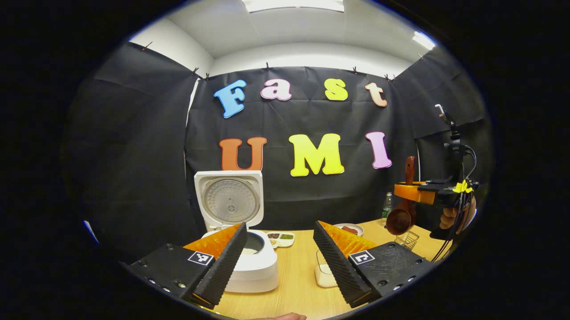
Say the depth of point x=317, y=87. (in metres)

About 0.941 m

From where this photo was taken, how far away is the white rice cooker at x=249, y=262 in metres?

About 0.232 m

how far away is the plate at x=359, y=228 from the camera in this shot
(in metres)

About 0.630 m

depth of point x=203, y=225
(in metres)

About 0.859 m

